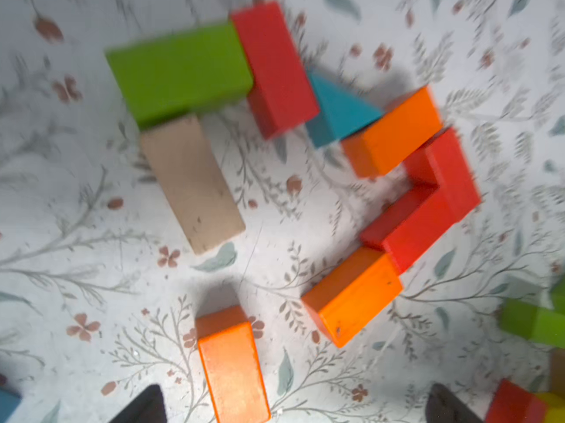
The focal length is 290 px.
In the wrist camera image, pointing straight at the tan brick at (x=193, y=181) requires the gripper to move up.
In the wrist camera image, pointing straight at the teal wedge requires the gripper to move up.
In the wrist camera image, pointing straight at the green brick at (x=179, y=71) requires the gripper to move up.
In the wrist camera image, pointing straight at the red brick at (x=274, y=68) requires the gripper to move up.
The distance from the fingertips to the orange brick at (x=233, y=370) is 7.6 cm.
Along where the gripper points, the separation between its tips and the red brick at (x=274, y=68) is 11.1 cm.
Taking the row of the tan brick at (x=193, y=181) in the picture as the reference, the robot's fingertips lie below it.
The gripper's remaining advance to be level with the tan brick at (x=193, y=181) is 7.7 cm.
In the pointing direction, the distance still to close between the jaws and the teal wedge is 12.0 cm.
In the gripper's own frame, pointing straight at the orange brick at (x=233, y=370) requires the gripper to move down.
